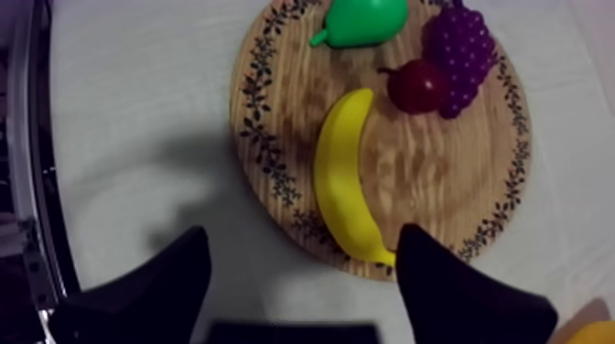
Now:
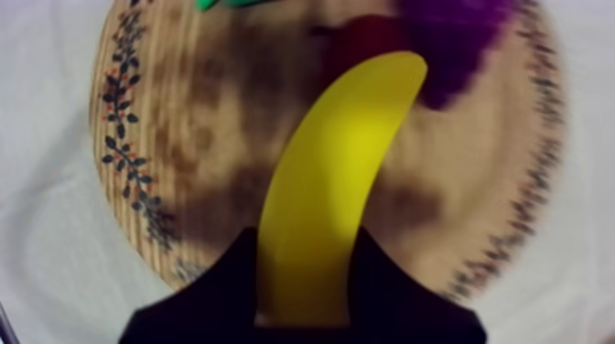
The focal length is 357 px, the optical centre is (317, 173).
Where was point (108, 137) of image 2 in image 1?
[246, 118]
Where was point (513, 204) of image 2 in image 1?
[505, 182]
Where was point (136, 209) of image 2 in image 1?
[265, 172]
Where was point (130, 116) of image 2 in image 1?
[264, 106]
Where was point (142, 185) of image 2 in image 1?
[272, 155]
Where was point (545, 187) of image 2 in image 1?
[523, 171]
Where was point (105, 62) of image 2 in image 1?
[245, 67]
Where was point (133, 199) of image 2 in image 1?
[264, 165]
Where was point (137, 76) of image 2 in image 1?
[270, 80]
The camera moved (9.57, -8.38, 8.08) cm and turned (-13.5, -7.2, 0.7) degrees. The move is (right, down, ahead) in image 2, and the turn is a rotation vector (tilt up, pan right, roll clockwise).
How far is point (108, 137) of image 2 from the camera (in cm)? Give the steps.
Same point in image 1: (246, 118)
Lens distortion: too large to triangulate
Estimated depth ≈ 17.7 cm
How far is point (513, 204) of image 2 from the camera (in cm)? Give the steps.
Same point in image 1: (505, 182)
Lens distortion: too large to triangulate
Estimated depth ≈ 20.1 cm
